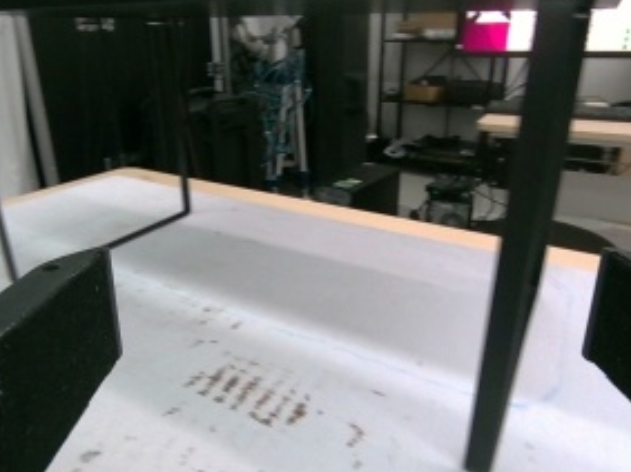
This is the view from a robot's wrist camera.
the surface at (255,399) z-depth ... 0.27 meters
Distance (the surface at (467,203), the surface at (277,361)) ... 1.45 meters
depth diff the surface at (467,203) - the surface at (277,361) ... 1.34 meters
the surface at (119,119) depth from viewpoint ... 2.07 meters
